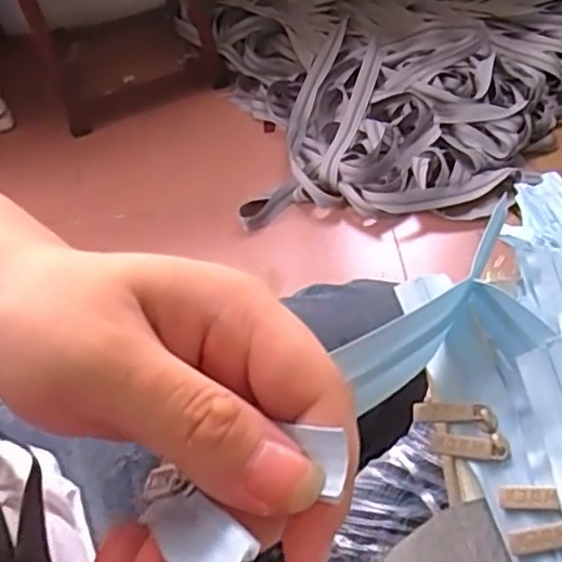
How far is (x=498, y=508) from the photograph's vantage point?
31.3cm

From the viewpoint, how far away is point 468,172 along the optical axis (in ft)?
4.070

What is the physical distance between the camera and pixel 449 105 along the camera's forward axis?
126.1 centimetres

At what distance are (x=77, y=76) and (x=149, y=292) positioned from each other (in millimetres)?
1339

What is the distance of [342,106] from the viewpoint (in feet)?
4.308

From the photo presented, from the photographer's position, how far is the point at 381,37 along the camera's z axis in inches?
55.11

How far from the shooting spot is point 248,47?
137.5 centimetres

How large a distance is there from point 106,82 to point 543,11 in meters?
0.996

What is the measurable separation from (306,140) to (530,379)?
1.029m

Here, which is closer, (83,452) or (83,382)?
(83,382)

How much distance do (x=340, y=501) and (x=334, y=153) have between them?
111.5cm

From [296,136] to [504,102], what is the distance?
0.438m

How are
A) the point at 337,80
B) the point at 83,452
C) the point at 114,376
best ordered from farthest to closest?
the point at 337,80, the point at 83,452, the point at 114,376

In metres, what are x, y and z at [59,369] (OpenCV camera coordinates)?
(-0.057, 0.021, 0.191)

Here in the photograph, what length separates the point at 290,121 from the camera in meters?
1.349

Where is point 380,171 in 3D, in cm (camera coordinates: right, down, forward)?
(19.3, -21.3, 123.3)

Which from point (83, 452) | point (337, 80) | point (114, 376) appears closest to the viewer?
point (114, 376)

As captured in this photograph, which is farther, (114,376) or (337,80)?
(337,80)

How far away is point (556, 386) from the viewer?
315 mm

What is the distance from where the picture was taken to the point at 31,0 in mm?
1116

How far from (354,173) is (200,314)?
1051mm

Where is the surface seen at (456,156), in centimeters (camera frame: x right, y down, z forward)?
(34.9, -24.8, 124.9)

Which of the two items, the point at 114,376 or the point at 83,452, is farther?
the point at 83,452
